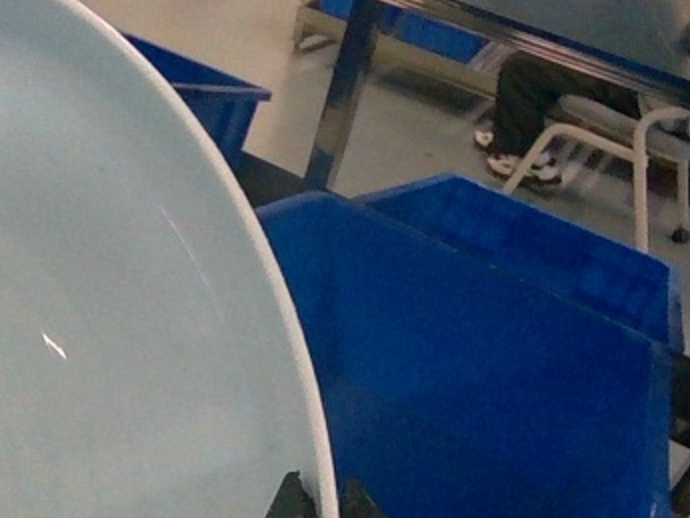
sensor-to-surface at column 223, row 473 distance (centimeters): 10.1
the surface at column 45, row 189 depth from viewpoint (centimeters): 11.9
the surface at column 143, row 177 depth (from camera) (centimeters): 10.8
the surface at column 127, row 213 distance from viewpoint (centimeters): 11.3
